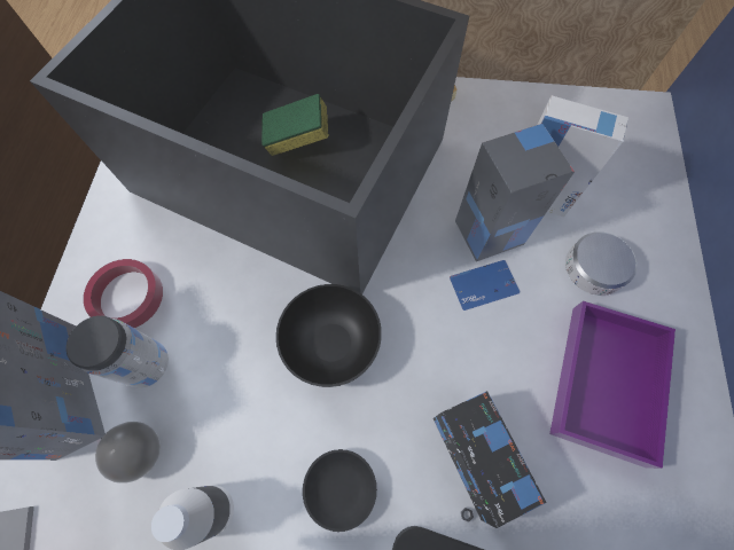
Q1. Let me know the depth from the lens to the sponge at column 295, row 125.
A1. 654 millimetres

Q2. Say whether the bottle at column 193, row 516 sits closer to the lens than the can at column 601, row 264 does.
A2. Yes

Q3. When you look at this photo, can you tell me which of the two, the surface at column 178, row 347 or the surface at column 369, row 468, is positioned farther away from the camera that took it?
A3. The surface at column 178, row 347

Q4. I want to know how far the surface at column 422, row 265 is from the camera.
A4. 645 millimetres

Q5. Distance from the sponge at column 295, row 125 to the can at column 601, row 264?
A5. 468 millimetres

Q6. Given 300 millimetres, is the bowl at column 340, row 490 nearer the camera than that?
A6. No

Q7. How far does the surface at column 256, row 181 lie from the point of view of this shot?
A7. 454 millimetres

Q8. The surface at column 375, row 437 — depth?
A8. 557 millimetres

